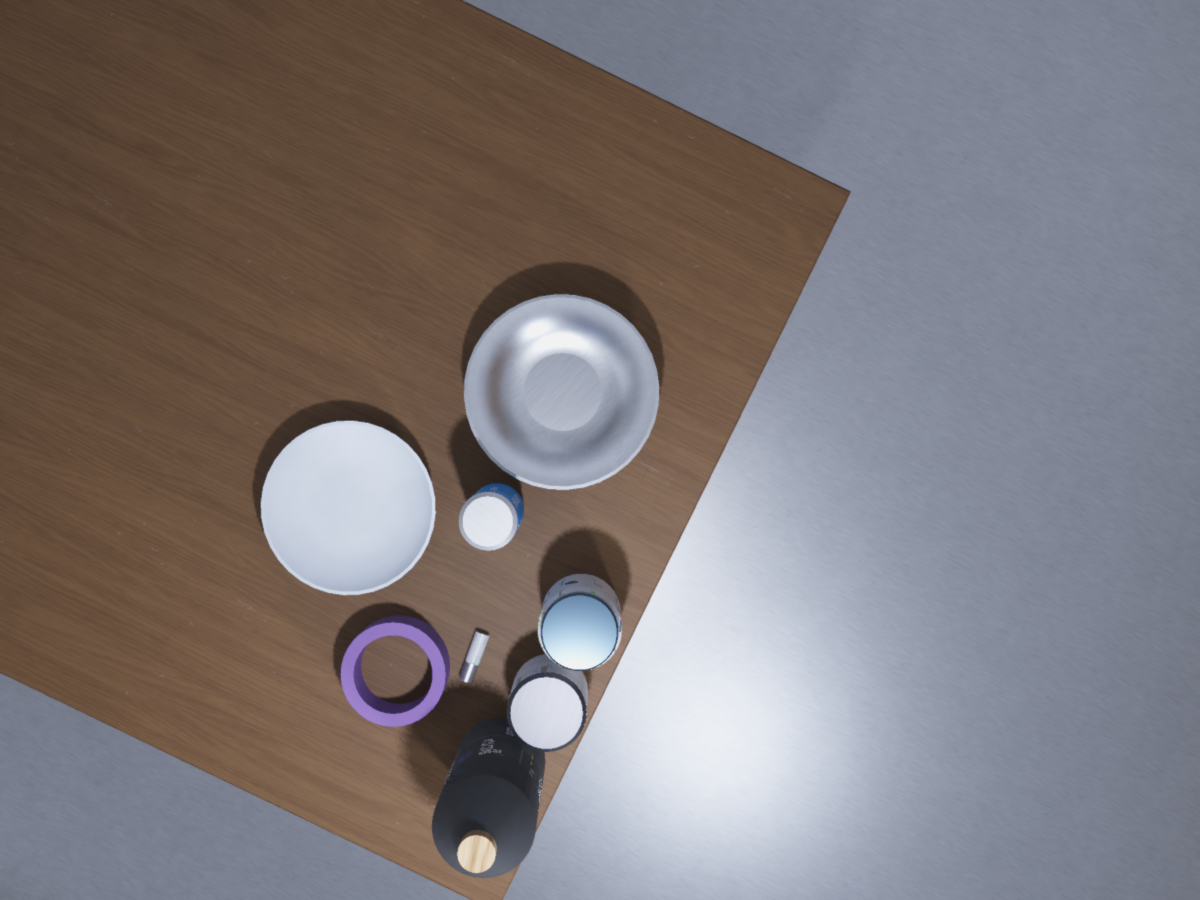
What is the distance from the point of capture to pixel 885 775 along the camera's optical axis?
242.1cm

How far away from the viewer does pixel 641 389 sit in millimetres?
1530

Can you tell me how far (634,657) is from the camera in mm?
2413

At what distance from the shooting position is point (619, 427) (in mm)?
1541

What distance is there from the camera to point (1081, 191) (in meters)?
2.384

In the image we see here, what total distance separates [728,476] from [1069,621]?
0.565 meters

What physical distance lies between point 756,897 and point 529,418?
1.176 meters

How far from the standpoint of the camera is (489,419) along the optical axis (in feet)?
5.028

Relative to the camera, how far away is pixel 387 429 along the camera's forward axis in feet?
5.100

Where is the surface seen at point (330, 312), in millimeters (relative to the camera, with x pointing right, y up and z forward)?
(-264, 135, 1550)

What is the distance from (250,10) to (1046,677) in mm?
1553

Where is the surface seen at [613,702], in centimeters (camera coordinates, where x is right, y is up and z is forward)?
(2.1, -38.6, 241.6)

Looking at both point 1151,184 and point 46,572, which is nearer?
point 46,572

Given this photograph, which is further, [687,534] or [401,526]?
[687,534]

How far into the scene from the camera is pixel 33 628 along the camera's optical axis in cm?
156.3

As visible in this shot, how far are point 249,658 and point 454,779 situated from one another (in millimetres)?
314
